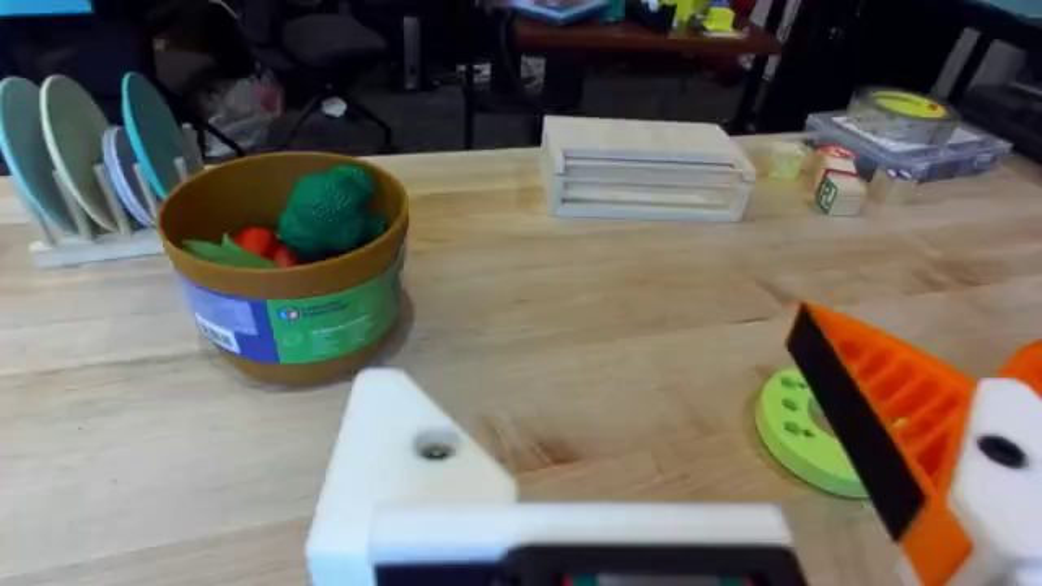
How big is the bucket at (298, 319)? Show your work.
Real span ≈ 15.5 cm
Edges: (283, 153), (283, 383)
Apparent span = 383 − 153 = 230 px
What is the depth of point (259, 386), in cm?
36.7
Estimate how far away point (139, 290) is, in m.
0.430
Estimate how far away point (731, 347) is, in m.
0.427
